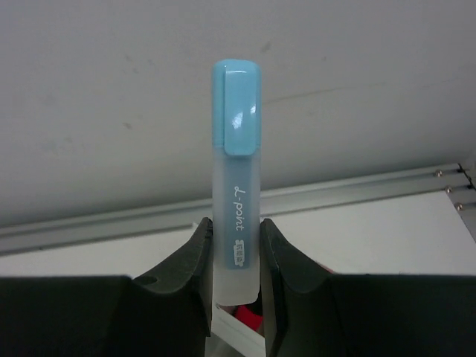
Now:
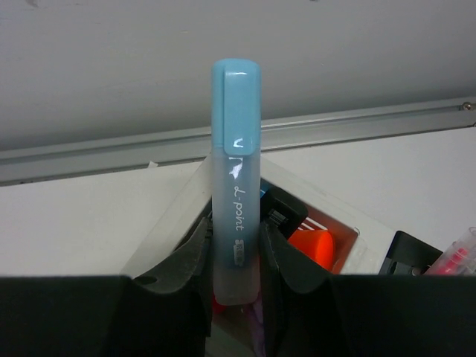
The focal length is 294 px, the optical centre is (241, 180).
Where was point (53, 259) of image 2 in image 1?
hidden
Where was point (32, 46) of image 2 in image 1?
[122, 150]
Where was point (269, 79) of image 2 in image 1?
[282, 160]
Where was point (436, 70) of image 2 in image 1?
[410, 148]
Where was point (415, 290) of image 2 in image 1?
on the gripper
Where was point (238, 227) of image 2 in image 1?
moved
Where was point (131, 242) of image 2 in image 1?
hidden
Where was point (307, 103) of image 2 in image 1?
[312, 175]
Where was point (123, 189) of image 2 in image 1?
[176, 246]
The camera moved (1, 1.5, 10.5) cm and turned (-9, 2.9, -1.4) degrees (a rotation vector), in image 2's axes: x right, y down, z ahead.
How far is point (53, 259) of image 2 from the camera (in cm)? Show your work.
In image 1: hidden, so can't triangulate
Depth by eye ~ 26.9 cm
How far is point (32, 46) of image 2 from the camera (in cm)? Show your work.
In image 1: (122, 150)
Lens distortion: small
With the camera's turn undone = (122, 150) rotated by (9, -2.9, 1.4) degrees = (102, 98)
Disparity in x = 102 - 32 = 70 px
Pixels from centre = 102 - 241 = -139 px
Depth = (focal length * move right - pixels from centre * move ahead) / disparity = (294 * 1 - (-139) * 10.5) / 70 = (294 - (-1459.5)) / 70 = 1753.5 / 70 = 25.1 cm
